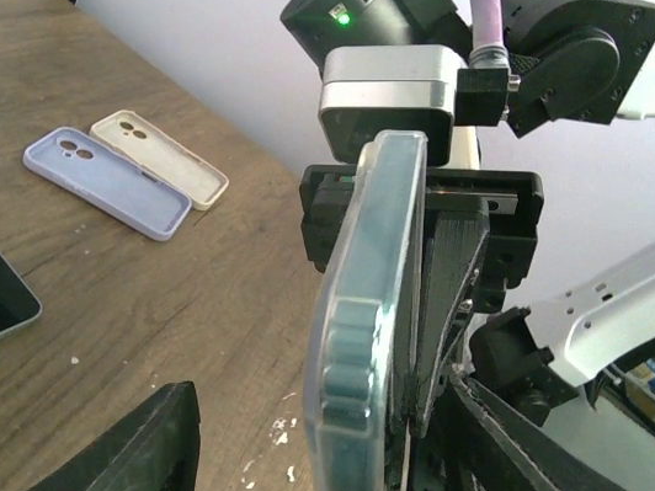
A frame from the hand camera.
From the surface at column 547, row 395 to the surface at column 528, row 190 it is 28 cm.
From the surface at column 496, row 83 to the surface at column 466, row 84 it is 1 cm.
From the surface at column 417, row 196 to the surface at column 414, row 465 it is 41 cm.
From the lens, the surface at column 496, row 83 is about 15 cm away.
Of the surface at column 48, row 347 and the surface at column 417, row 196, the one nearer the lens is the surface at column 417, row 196.
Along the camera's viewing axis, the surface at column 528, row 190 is 19 cm out.
